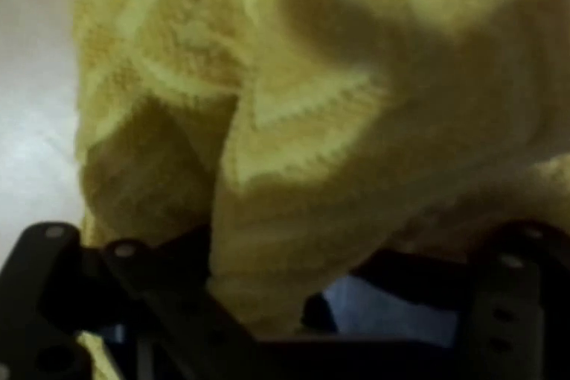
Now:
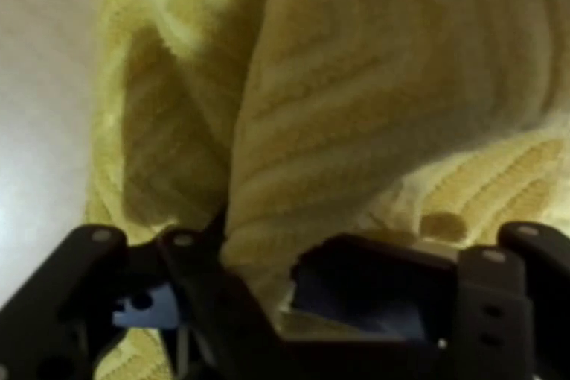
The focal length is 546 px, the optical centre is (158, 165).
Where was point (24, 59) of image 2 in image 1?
out of view
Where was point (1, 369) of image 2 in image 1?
on the gripper
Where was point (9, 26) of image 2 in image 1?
out of view
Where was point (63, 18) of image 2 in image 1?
out of view
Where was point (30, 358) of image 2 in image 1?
on the gripper
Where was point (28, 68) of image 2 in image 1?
out of view
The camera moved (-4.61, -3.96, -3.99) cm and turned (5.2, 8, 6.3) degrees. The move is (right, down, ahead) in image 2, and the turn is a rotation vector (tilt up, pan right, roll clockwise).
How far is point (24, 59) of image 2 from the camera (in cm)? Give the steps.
Same point in image 1: out of view, so can't triangulate
Depth by eye ≈ 16.7 cm
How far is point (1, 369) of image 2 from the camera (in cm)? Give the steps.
Same point in image 1: it moves with the camera, so can't triangulate
Depth by eye ≈ 8.5 cm
